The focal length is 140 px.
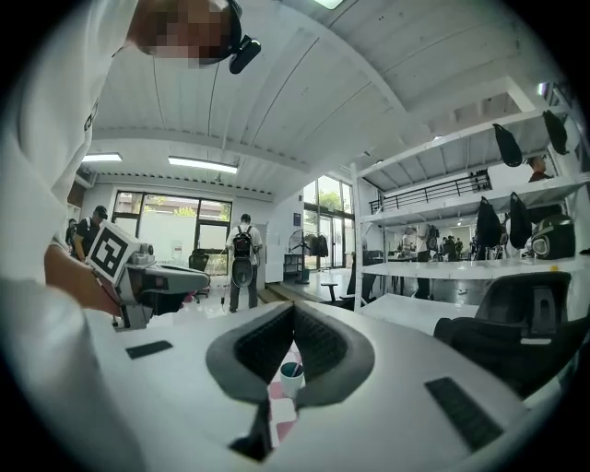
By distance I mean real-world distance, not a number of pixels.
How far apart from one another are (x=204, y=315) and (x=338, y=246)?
5.32 metres

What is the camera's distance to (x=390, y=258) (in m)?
2.04

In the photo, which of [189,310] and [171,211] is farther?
[171,211]

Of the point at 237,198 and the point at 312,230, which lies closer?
the point at 237,198

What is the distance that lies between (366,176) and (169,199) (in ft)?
14.80

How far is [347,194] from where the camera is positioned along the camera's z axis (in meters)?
6.68

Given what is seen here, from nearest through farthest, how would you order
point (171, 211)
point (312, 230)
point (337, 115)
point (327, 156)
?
point (337, 115), point (327, 156), point (171, 211), point (312, 230)

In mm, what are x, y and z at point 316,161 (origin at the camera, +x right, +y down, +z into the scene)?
(400, -1372, 2466)

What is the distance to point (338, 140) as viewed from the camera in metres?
1.91

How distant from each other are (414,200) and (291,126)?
19.772 feet

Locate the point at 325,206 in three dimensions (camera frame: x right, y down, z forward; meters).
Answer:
(1.282, -1.132, 5.766)

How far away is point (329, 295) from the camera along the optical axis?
252.2cm

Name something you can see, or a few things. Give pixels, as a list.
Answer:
- cup (291,376)

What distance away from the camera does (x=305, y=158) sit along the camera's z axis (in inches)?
95.74

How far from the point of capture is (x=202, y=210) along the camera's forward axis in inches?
134.91

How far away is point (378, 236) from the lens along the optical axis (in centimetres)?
686.9

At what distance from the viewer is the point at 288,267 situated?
4.07 m

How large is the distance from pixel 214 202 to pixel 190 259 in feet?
6.37
